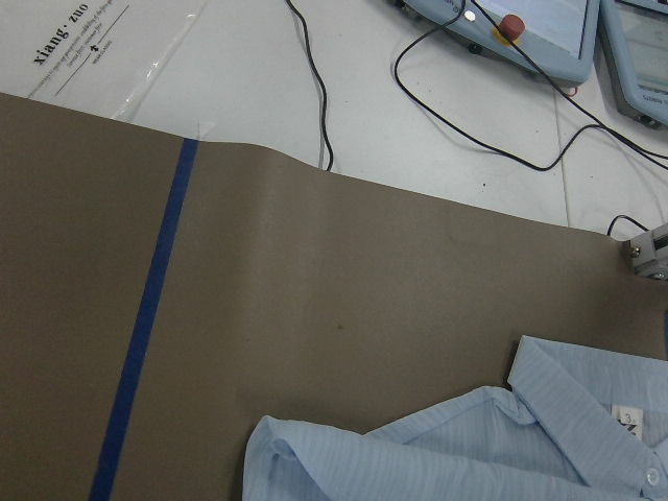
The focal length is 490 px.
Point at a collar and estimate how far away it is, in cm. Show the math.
Location: (565, 383)
Edge pixels: (580, 476), (603, 351)
Size in the image = sqrt((603 - 580)^2 + (476 - 351)^2) = 127 px
Actual size ≈ 9.4 cm
Depth = focal length * actual size / size in the image = 490 * 9.4 / 127 = 36.3 cm
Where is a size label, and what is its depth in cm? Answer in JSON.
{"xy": [629, 416], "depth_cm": 35.2}
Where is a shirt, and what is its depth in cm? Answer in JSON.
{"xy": [546, 438], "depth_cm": 32.9}
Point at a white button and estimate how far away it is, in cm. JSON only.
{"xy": [652, 474], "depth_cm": 34.0}
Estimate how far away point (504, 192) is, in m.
0.539
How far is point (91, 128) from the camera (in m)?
0.320
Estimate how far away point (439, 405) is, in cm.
31.6
